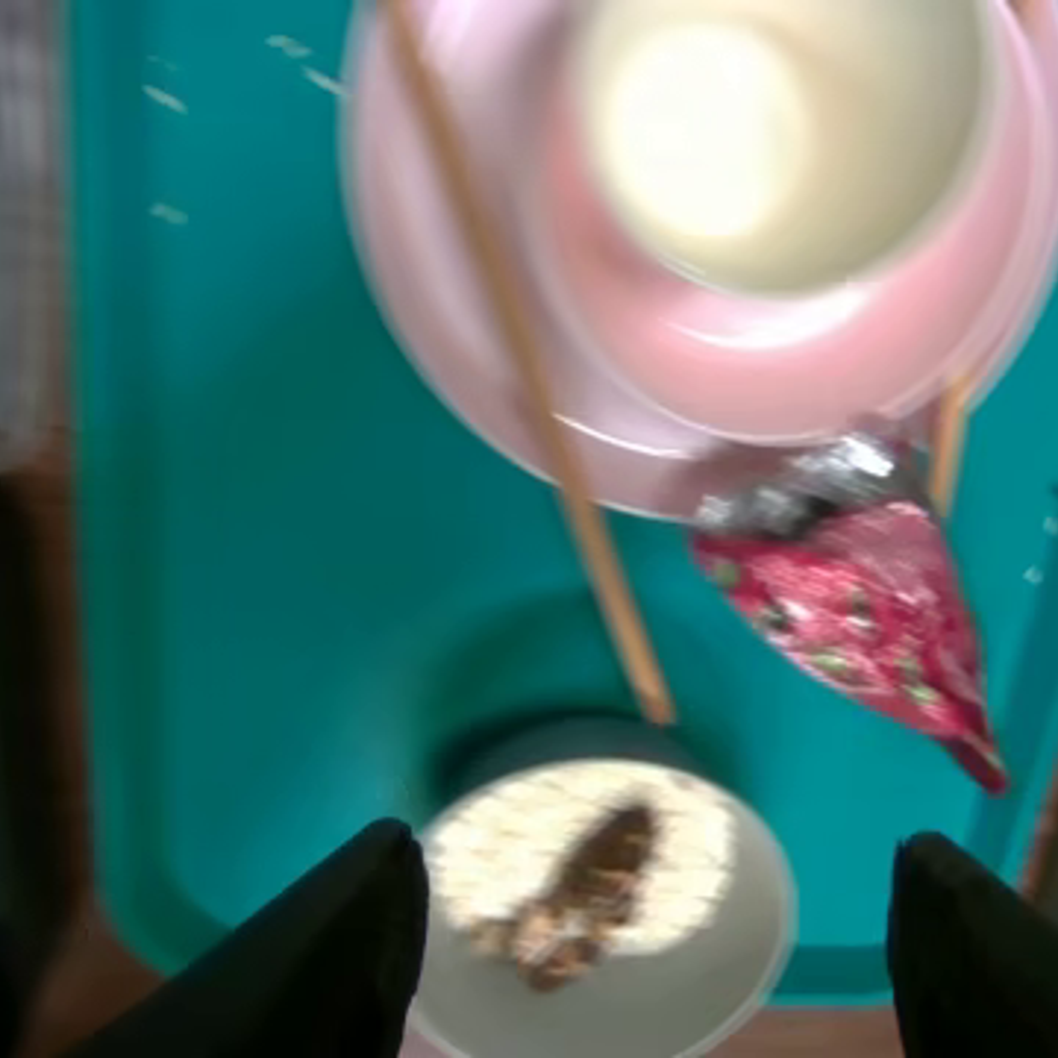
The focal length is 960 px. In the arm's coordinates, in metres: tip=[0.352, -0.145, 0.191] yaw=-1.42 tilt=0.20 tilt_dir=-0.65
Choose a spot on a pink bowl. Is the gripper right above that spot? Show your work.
Pink bowl: at (759, 368)
Where the gripper would land: (565, 466)
Error right in the picture ≈ 0.046 m
Error up in the picture ≈ 0.028 m
Picture right, in the arm's axes = (cos(yaw), sin(yaw)) = (cos(-1.42), sin(-1.42)) = (0.150, -0.989)
Picture up, in the arm's axes = (-sin(yaw), cos(yaw)) = (0.989, 0.150)
Move = error right × picture right + error up × picture up = 0.046 × (0.150, -0.989) + 0.028 × (0.989, 0.150) = (0.035, -0.041) m
New position = tip + move = (0.352, -0.145) + (0.035, -0.041) = (0.387, -0.186) m
Length of the move = √(0.035² + (-0.041)²) = 0.054 m
Lined up (within 0.02 m)? 0.054 ≥ 0.02, so no
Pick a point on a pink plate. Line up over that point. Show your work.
Pink plate: at (653, 456)
Where the gripper would land: (565, 466)
Error right in the picture ≈ 0.027 m
Error up in the picture ≈ -0.003 m
Picture right, in the arm's axes = (cos(yaw), sin(yaw)) = (cos(-1.42), sin(-1.42)) = (0.150, -0.989)
Picture up, in the arm's axes = (-sin(yaw), cos(yaw)) = (0.989, 0.150)
Move = error right × picture right + error up × picture up = 0.027 × (0.150, -0.989) + (-0.003) × (0.989, 0.150) = (0.001, -0.027) m
New position = tip + move = (0.352, -0.145) + (0.001, -0.027) = (0.353, -0.172) m
Length of the move = √(0.001² + (-0.027)²) = 0.027 m
Lined up before the move (within 0.02 m)? 0.027 ≥ 0.02, so no
